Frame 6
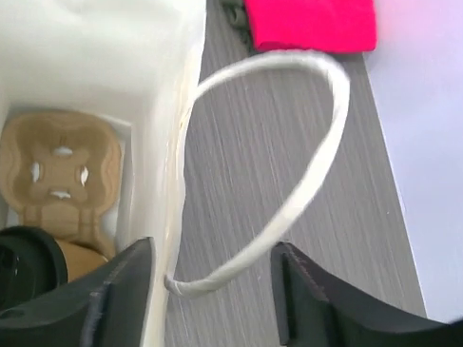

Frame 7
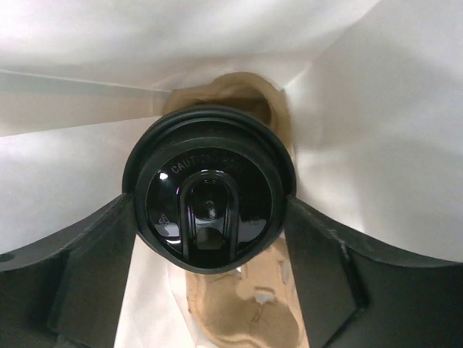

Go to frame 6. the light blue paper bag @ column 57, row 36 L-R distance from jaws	Left: 0.100 m
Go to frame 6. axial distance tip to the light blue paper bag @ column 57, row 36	0.148 m
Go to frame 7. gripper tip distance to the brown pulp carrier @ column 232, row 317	0.081 m
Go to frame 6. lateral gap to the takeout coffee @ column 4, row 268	Left: 0.147 m
